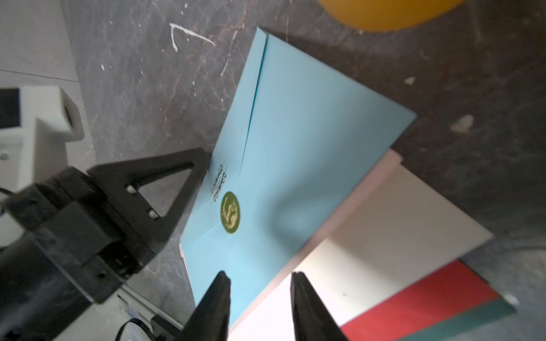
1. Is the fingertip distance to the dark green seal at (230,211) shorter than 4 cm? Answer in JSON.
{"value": false}
